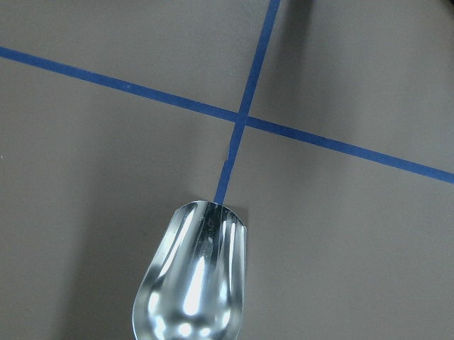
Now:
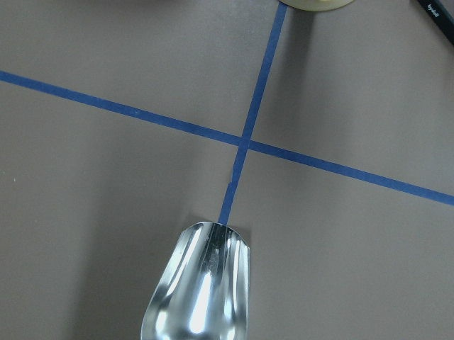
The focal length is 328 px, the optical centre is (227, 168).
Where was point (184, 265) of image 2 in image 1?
[178, 246]
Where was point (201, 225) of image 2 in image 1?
[196, 204]
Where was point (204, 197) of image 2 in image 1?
[199, 175]
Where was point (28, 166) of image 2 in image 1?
[15, 142]
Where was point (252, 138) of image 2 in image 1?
[249, 114]
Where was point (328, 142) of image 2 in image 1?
[329, 119]
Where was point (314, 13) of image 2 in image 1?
out of view
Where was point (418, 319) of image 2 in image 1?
[421, 302]
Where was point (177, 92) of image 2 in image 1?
[171, 65]
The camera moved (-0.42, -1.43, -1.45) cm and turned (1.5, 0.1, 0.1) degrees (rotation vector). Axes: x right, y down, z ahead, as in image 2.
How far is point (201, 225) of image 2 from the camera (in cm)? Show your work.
Same point in image 1: (196, 204)
Lens distortion: small
Corrected for the turn = (196, 204) rotated by (-1.5, -0.1, -0.1) degrees = (195, 213)
Disparity in y = 213 - 225 = -12 px
Pixels from centre = 213 - 168 = 45 px
Depth = (focal length * move down - pixels from centre * move ahead) / disparity = (328 * (-1.43) - 45 * (-1.45)) / (-12) = (-469.04 - (-65.25)) / (-12) = -403.79 / (-12) = 33.6 cm
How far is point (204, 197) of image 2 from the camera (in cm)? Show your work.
Same point in image 1: (199, 175)
Lens distortion: small
Corrected for the turn = (199, 175) rotated by (-1.5, -0.1, -0.1) degrees = (198, 184)
Disparity in y = 184 - 197 = -13 px
Pixels from centre = 184 - 168 = 16 px
Depth = (focal length * move down - pixels from centre * move ahead) / disparity = (328 * (-1.43) - 16 * (-1.45)) / (-13) = (-469.04 - (-23.2)) / (-13) = -445.84 / (-13) = 34.3 cm
